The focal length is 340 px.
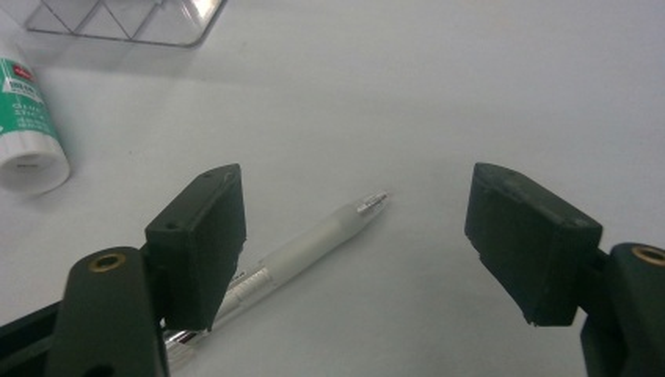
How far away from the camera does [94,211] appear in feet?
0.490

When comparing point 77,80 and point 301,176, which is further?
point 77,80

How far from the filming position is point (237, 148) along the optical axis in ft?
0.517

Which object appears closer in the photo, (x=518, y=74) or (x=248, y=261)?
(x=248, y=261)

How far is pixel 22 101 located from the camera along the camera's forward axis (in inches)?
6.15

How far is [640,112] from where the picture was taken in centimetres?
14.6

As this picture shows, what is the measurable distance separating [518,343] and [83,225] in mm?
176

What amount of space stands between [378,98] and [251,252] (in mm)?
92

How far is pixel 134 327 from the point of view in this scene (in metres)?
0.051

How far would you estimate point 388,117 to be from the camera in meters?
0.158

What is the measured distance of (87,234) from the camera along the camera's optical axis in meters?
0.144

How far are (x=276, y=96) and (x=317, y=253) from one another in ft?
0.279

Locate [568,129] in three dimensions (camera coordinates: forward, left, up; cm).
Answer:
(14.6, -10.2, 2.5)

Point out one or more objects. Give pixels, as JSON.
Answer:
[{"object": "clear slim pen", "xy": [301, 252]}]

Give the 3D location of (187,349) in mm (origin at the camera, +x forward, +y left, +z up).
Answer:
(118, 51, -56)

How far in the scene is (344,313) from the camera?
4.75 inches

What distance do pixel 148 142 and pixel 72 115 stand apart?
5.1 centimetres

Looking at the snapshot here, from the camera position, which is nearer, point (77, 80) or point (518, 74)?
point (518, 74)
